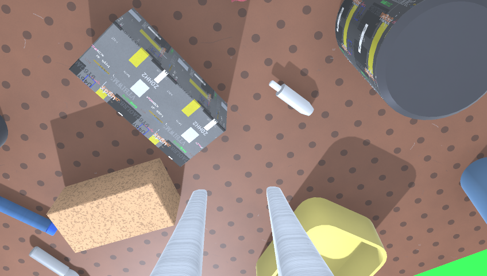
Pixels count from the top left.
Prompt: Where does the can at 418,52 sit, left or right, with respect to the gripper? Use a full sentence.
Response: To line up with the can at 418,52, the gripper must shift right.

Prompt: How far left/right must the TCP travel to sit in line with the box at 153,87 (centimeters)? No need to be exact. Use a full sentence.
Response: Measured left/right from the fingertips, the box at 153,87 sits 6 cm left.

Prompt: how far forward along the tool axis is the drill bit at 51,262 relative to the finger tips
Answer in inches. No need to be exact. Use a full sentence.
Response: The approach-axis offset between the TCP and the drill bit at 51,262 is 7 in.

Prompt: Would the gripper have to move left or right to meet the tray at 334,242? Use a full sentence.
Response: Relative to my fingers, the tray at 334,242 is on my right.

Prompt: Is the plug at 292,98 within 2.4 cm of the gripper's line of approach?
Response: nope

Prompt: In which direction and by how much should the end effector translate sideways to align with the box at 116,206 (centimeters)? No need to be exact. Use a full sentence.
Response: Taken left-right from the claw, the box at 116,206 is located 11 cm left.

